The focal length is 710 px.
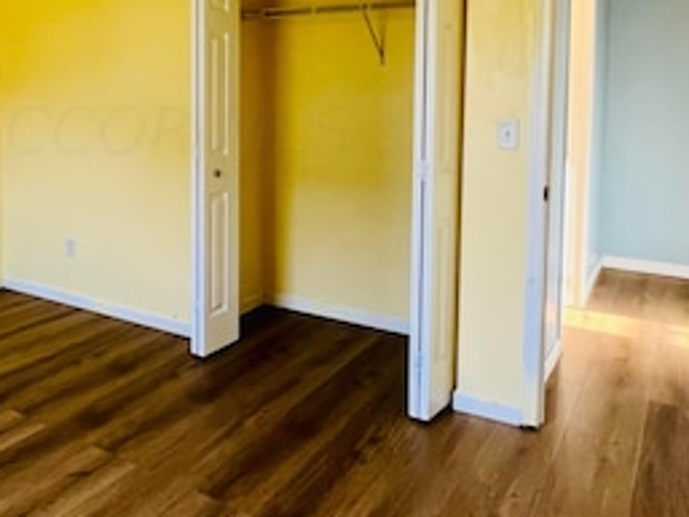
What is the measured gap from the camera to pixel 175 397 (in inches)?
128

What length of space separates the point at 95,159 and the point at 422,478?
8.26ft

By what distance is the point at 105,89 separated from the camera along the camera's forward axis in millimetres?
3924

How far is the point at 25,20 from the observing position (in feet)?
13.3

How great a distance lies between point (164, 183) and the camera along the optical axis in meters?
3.92

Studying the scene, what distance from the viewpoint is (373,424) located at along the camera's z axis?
319 cm

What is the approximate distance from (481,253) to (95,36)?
244 centimetres

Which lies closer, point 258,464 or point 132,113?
point 258,464

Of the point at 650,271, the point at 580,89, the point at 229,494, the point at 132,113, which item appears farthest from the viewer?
the point at 650,271

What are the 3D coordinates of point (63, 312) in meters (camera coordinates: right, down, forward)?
(-1.74, 0.33, 4.24)

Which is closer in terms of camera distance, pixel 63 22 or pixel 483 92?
pixel 483 92

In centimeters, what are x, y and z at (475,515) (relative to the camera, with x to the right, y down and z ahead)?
(37, 80, 267)

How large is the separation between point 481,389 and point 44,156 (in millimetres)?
2836

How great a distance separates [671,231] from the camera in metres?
5.83

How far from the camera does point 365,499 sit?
8.79 feet

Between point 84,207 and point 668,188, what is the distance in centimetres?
414

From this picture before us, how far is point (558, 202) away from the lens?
3.50 meters

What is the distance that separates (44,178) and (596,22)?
152 inches

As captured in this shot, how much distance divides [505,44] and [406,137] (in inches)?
44.0

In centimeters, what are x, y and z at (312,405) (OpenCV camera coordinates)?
(-18, 61, 331)

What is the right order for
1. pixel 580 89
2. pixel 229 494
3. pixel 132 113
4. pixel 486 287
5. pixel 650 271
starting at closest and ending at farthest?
pixel 229 494
pixel 486 287
pixel 132 113
pixel 580 89
pixel 650 271

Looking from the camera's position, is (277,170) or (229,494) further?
(277,170)

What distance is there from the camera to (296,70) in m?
4.21
